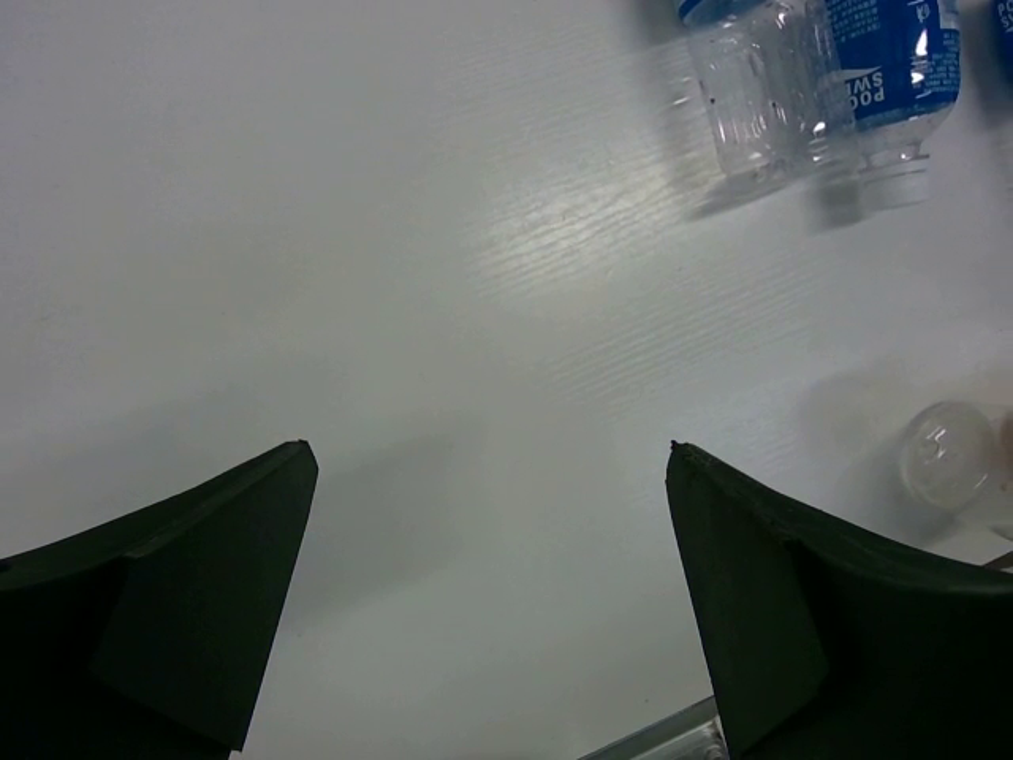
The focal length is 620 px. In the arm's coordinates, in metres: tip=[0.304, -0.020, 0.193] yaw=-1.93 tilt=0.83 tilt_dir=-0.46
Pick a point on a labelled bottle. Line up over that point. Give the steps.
Labelled bottle: pixel (898, 46)
Spot straight below the gripper: (460, 398)
Gap right in the picture ≈ 0.204 m
Gap up in the picture ≈ 0.166 m
Picture right, in the arm's axes = (cos(yaw), sin(yaw)) = (cos(-1.93), sin(-1.93)) = (-0.352, -0.936)
Picture up, in the arm's axes = (-sin(yaw), cos(yaw)) = (0.936, -0.352)
Move = gap right · picture right + gap up · picture up = 0.204 · (-0.352, -0.936) + 0.166 · (0.936, -0.352) = (0.084, -0.249) m
Target = tip + move = (0.304, -0.020) + (0.084, -0.249) = (0.388, -0.269) m
Distance to move = √(0.084² + (-0.249)²) = 0.263 m
Lined up before moving (within 0.02 m)? 0.263 ≥ 0.02, so no
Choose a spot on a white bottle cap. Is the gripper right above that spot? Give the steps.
White bottle cap: pixel (891, 186)
Spot straight below the gripper: (460, 398)
Gap right in the picture ≈ 0.223 m
Gap up in the picture ≈ 0.109 m
Picture right, in the arm's axes = (cos(yaw), sin(yaw)) = (cos(-1.93), sin(-1.93)) = (-0.352, -0.936)
Picture up, in the arm's axes = (-sin(yaw), cos(yaw)) = (0.936, -0.352)
Move = gap right · picture right + gap up · picture up = 0.223 · (-0.352, -0.936) + 0.109 · (0.936, -0.352) = (0.024, -0.247) m
Target = tip + move = (0.304, -0.020) + (0.024, -0.247) = (0.328, -0.267) m
Distance to move = √(0.024² + (-0.247)²) = 0.248 m
Lined up (within 0.02 m)? 0.248 ≥ 0.02, so no
